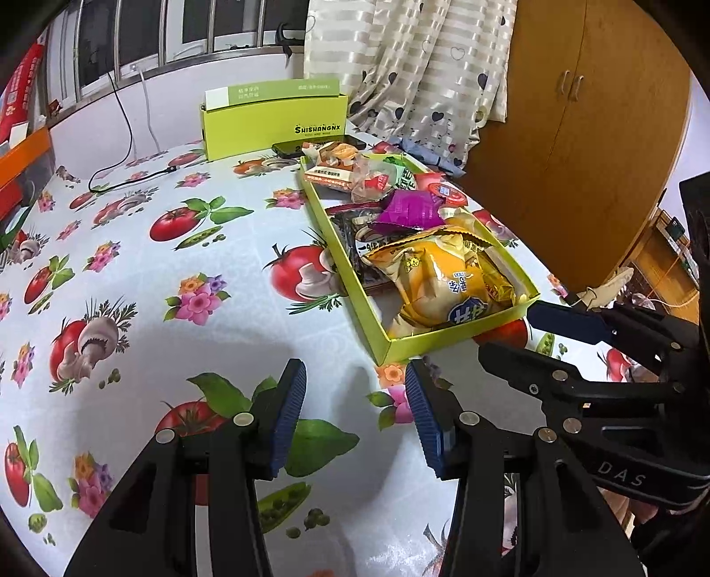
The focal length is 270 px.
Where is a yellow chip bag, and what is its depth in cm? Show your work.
Pixel: (439, 291)
Edge pixels: (419, 233), (451, 323)
Apparent size = sqrt((451 - 419)^2 + (323 - 233)^2) = 96 px
Real size: about 5.9 cm
Distance from the camera = focal length * real size / apparent size = 270 * 5.9 / 96 = 16.6 cm
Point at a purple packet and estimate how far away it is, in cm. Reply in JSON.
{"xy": [410, 209], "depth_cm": 19.9}
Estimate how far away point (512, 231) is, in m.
0.903
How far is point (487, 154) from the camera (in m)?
0.872
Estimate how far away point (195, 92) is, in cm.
49.4
